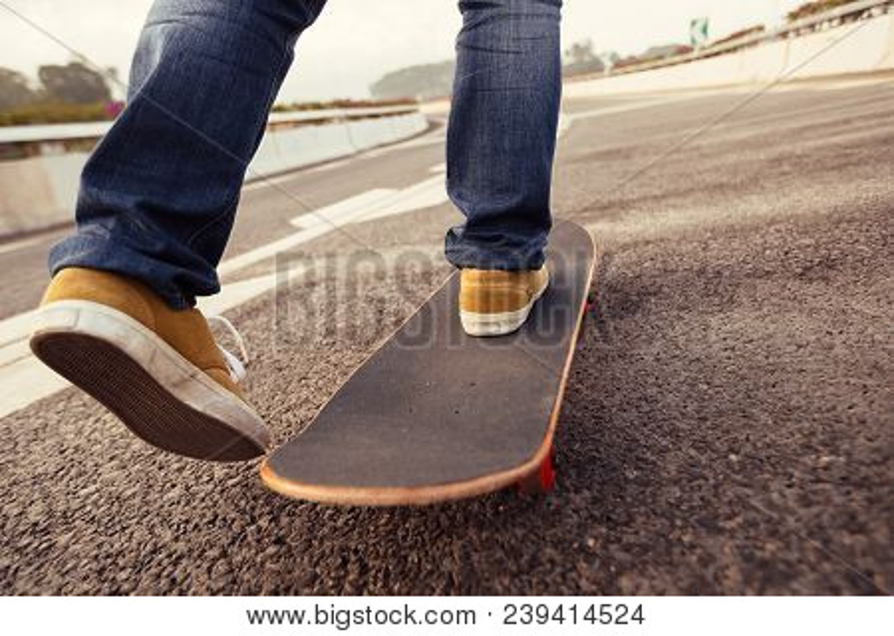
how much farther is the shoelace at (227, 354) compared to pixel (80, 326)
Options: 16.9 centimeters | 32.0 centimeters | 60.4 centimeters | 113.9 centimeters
16.9 centimeters
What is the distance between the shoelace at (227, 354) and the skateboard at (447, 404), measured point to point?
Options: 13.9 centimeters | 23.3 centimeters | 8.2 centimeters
23.3 centimeters
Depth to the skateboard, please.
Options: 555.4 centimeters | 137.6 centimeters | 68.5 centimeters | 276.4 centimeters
68.5 centimeters
